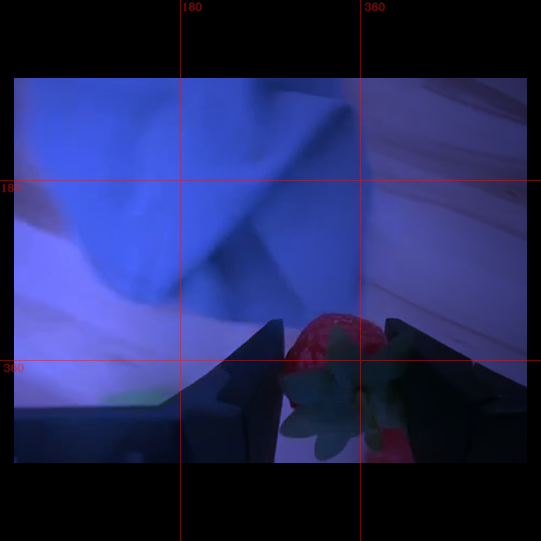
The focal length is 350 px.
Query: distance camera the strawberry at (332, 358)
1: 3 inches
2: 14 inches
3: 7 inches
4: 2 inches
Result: 1
